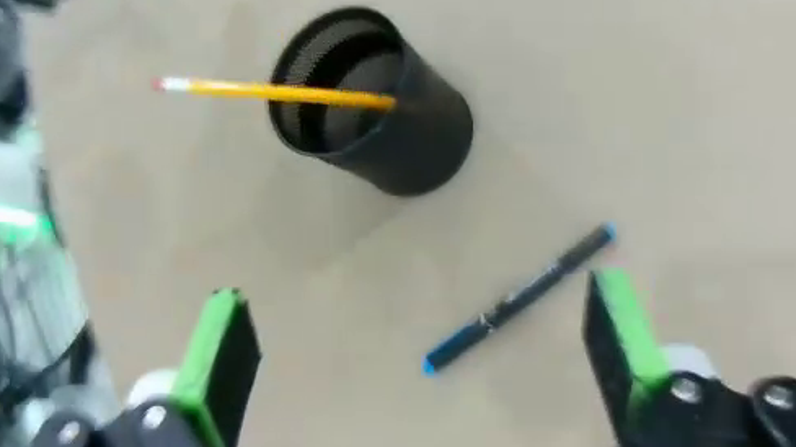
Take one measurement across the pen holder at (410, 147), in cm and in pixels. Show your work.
Real size ≈ 12.0 cm
Edges: (293, 39), (440, 185)
Size in the image = √((440 - 293)² + (185 - 39)²) = 207 px
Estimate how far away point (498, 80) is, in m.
0.36
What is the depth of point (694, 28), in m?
0.32
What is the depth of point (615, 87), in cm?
32.8
